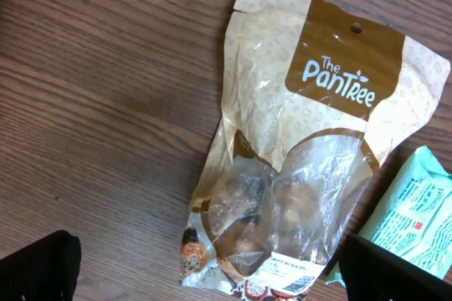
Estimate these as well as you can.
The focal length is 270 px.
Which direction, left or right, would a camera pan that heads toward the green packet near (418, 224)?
right
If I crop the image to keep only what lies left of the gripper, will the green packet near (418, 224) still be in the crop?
no
